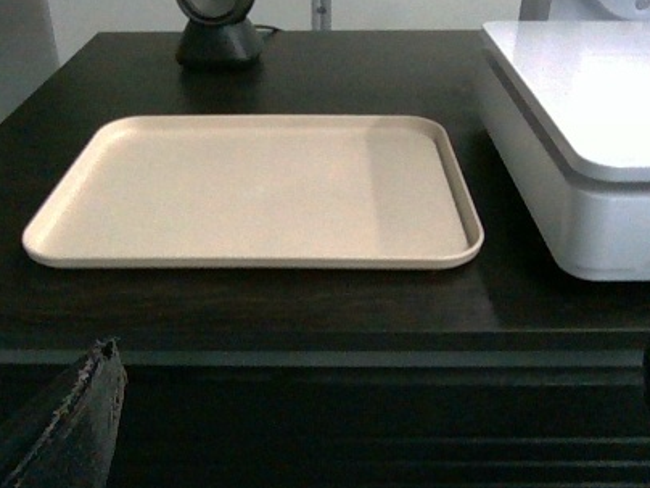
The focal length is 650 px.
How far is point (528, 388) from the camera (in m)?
0.368
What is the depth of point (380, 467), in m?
0.394
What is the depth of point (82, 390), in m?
0.085
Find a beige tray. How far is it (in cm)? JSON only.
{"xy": [198, 190], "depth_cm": 49.3}
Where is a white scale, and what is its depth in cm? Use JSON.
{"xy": [626, 206], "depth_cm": 34.7}
